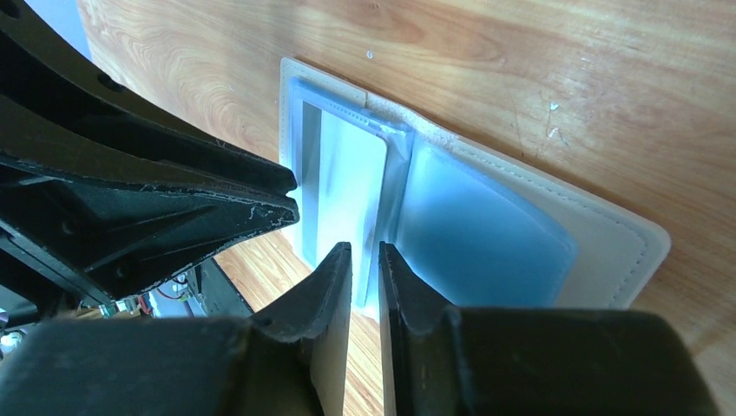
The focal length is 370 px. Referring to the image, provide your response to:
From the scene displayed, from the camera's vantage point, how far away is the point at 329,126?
0.16m

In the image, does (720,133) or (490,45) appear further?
(490,45)

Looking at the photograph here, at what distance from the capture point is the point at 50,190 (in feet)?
0.40

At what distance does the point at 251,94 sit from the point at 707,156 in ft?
0.65

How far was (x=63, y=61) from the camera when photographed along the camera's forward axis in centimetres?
12.2

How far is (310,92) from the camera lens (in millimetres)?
162

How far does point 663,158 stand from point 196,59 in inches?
10.54

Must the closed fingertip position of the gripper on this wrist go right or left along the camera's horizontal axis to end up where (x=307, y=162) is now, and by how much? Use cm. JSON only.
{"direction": "left", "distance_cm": 2.1}

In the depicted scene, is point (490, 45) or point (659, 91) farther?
point (490, 45)

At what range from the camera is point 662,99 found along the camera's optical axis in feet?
0.26

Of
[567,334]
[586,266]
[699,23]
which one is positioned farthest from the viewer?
[586,266]

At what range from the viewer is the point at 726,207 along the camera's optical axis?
7.6cm

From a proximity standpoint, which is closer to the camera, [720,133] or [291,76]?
[720,133]

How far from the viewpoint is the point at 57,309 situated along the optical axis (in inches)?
5.26

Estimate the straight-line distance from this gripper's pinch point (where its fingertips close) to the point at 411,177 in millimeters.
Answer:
40

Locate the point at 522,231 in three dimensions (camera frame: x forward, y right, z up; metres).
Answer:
(0.108, 0.046, -0.008)

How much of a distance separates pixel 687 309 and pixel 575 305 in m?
0.02

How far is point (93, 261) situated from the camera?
0.13m

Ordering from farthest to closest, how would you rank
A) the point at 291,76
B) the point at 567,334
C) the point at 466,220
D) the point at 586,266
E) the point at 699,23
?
the point at 291,76, the point at 466,220, the point at 586,266, the point at 699,23, the point at 567,334

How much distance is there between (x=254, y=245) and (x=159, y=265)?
0.421ft

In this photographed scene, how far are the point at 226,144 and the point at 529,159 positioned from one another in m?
0.12

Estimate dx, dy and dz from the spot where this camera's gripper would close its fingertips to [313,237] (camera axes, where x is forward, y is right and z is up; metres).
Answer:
(0.044, -0.020, 0.002)

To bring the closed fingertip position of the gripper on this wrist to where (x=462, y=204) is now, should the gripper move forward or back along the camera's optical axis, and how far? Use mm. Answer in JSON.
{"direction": "back", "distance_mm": 28}

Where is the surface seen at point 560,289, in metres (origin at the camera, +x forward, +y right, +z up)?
(0.105, 0.055, -0.024)

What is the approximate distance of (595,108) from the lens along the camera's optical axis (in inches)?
3.45

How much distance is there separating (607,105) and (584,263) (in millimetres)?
41

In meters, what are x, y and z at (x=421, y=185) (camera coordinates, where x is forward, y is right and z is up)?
(0.132, 0.020, 0.007)
